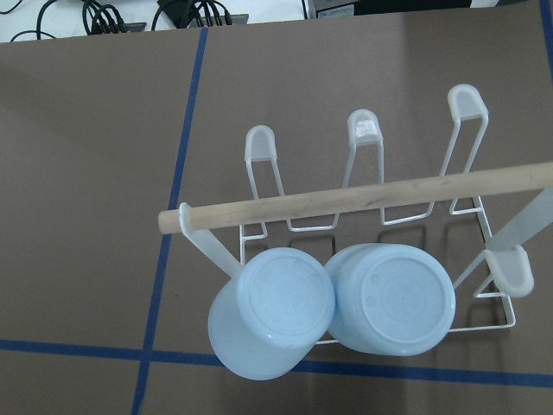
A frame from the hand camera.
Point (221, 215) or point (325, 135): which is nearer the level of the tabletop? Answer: point (325, 135)
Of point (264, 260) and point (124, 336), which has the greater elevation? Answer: point (264, 260)
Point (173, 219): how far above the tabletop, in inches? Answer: 7 inches
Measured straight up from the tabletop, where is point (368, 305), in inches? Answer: 6 inches
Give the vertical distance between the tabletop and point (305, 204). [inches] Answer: 7 inches
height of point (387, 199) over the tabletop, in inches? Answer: 7 inches
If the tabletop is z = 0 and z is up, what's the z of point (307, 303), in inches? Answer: 6 inches
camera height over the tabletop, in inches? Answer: 15 inches
